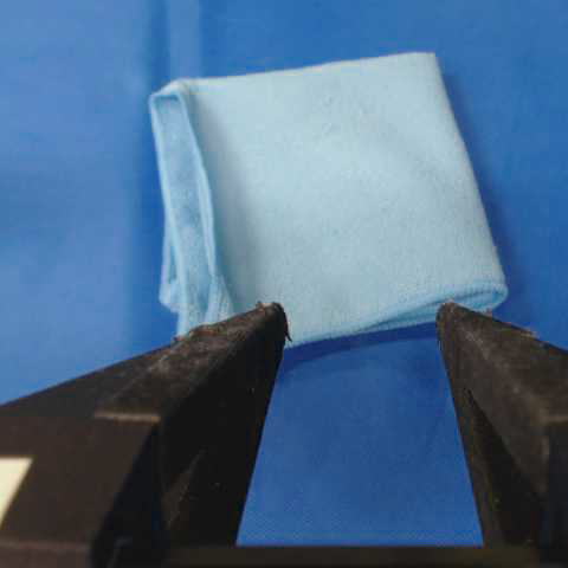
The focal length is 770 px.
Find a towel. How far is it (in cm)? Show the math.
Position in the image: (320, 188)
Edges: (166, 220), (475, 185)
Apparent size = √((475 - 166)² + (220 - 185)²) = 311 px
Physical size ≈ 14.0 cm
Distance from the camera = focal length × physical size / apparent size = 770 × 14.0 / 311 = 34.7 cm
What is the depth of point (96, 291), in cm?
33.7
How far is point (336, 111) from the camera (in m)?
0.377
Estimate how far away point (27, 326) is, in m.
0.330
